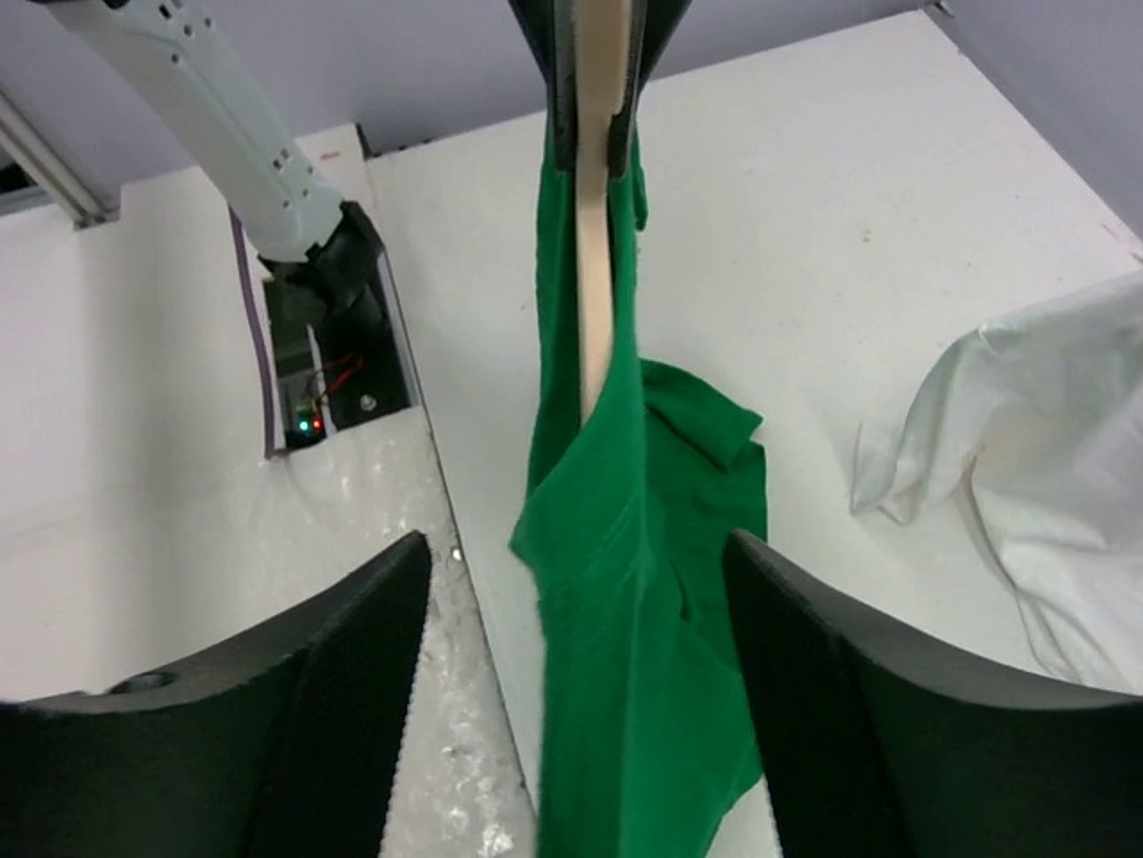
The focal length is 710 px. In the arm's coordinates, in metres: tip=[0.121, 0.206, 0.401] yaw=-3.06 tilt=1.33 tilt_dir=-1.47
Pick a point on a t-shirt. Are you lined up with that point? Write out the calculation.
T-shirt: pixel (609, 535)
Where the gripper would land if lowered straight down: (580, 528)
Offset right in the image ≈ 0.006 m
Offset up in the image ≈ 0.000 m
Image right, in the arm's axes = (cos(yaw), sin(yaw)) = (cos(-3.06), sin(-3.06)) = (-0.997, -0.082)
Image up, in the arm's axes = (-sin(yaw), cos(yaw)) = (0.082, -0.997)
Move = offset right * image right + offset up * image up = 0.006 * (-0.997, -0.082) + 0.000 * (0.082, -0.997) = (-0.006, 0.000) m
New position = tip + move = (0.121, 0.206) + (-0.006, 0.000) = (0.115, 0.206) m
Length of the move = sqrt((-0.006)^2 + 0.000^2) = 0.006 m
Lined up (within 0.02 m)? 0.006 < 0.02, so yes
